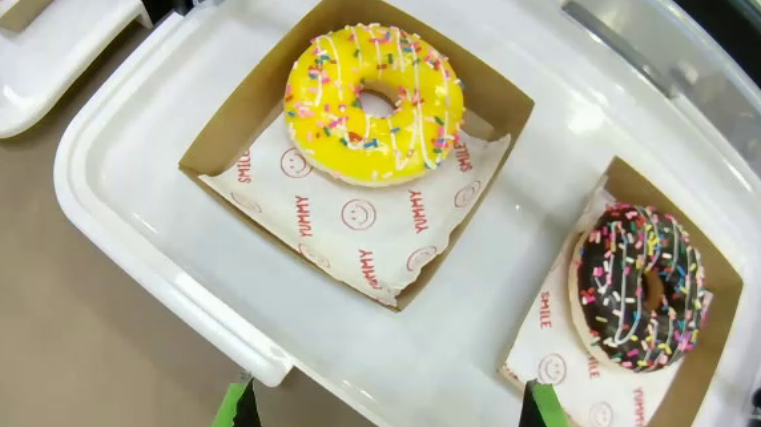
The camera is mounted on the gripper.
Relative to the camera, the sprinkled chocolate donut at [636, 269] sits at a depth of 22.6 centimeters.
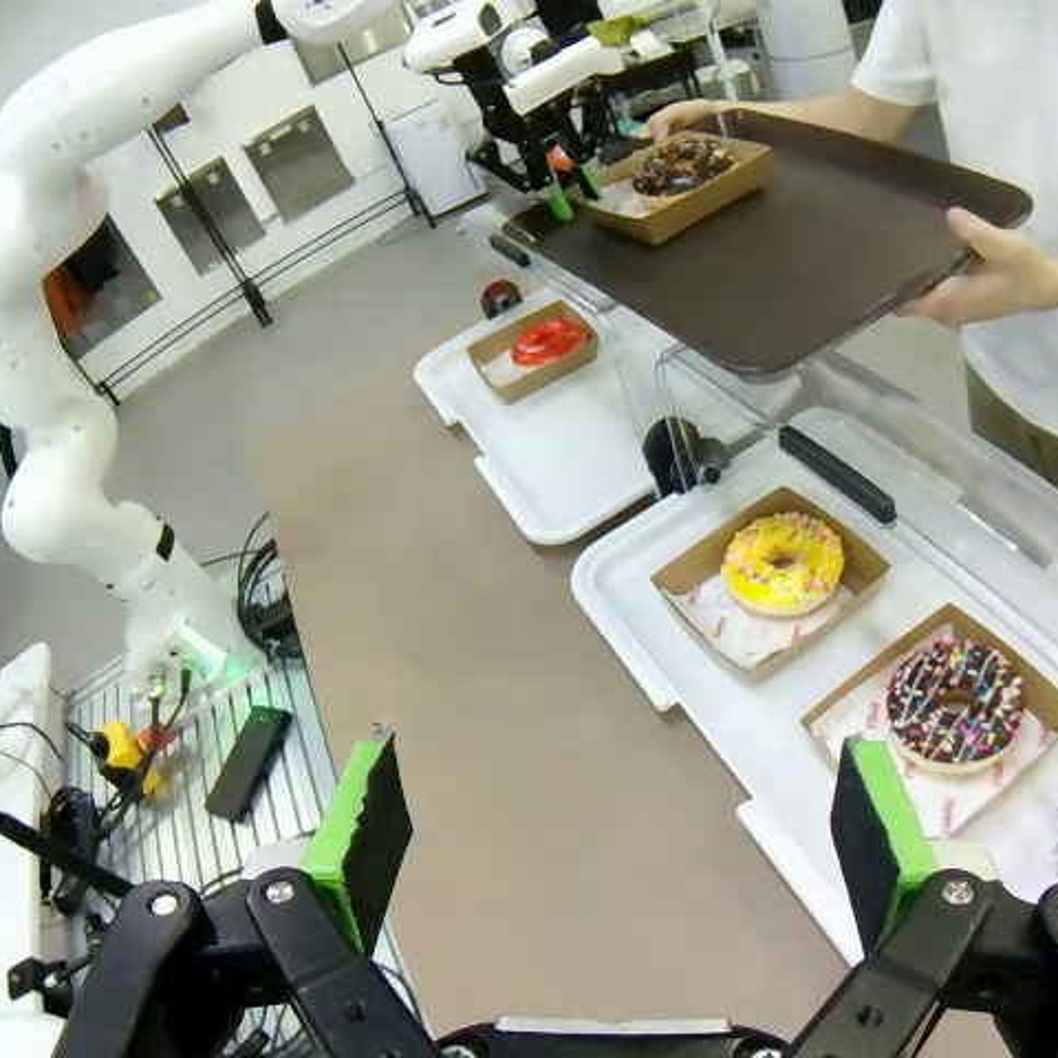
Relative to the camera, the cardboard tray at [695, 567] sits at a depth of 64.5 centimeters.
